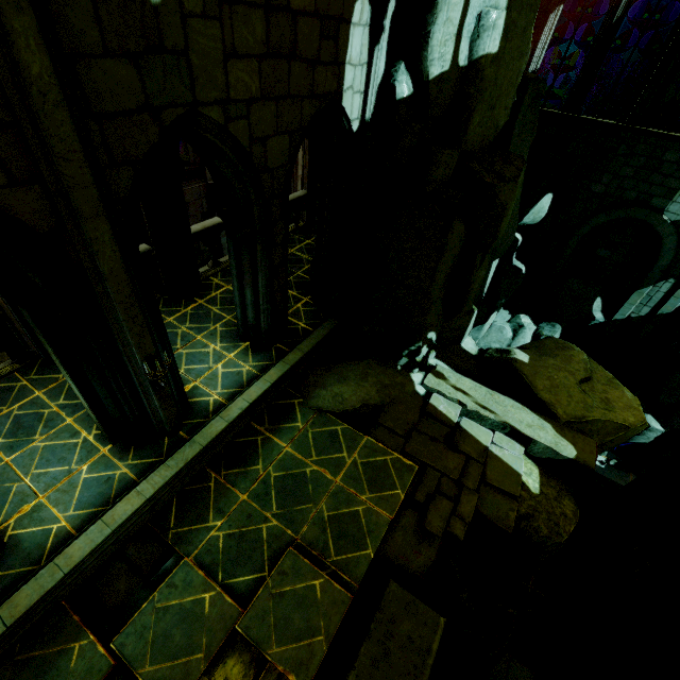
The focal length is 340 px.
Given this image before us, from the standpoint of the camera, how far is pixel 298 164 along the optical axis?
2270 cm

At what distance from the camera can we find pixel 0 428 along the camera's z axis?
5.85 metres

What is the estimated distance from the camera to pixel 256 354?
7.79 m

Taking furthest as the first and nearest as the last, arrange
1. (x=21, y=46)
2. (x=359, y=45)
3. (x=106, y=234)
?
(x=359, y=45), (x=106, y=234), (x=21, y=46)

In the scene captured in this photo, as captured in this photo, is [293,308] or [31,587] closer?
[31,587]

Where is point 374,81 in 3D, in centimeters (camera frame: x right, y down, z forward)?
(68, -509, 669)

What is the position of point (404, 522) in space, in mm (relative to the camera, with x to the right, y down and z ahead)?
(1092, 3096, 5777)

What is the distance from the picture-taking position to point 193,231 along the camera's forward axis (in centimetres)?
901

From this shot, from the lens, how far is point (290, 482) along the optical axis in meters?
6.01

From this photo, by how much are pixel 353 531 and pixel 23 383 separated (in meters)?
6.81

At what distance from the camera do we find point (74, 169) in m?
3.15

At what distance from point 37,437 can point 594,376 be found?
469 inches

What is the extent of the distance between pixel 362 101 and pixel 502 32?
2.71 m

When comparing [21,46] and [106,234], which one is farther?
[106,234]

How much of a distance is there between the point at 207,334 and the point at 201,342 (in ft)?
1.00

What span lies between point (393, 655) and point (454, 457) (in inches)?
134

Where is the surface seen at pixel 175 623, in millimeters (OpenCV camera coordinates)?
(-2118, 3653, 4387)

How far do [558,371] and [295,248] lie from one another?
858 cm

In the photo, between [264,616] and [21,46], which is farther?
[264,616]

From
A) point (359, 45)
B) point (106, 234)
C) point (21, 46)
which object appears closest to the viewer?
point (21, 46)

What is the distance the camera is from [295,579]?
16.0ft

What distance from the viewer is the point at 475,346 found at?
393 inches

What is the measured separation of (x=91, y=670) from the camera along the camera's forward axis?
4.00 meters
